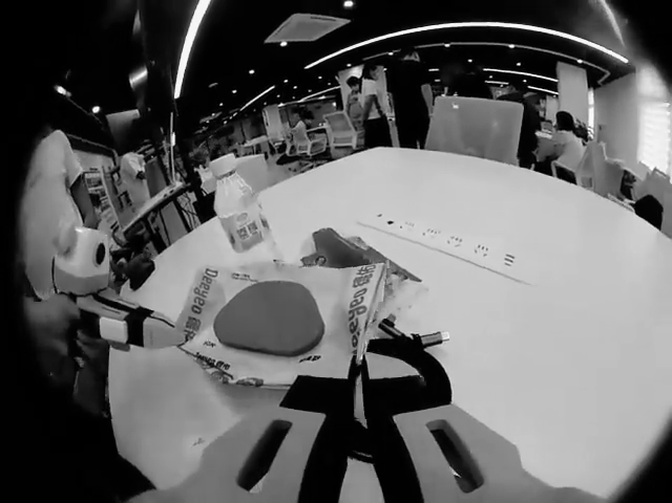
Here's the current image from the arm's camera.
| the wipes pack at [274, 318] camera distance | 196 mm |
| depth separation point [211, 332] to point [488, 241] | 111 mm |
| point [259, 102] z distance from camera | 4481 mm |
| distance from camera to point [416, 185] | 525 mm |
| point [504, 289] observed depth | 230 mm |
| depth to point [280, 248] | 381 mm |
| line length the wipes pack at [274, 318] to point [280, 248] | 206 mm |
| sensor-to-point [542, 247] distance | 270 mm |
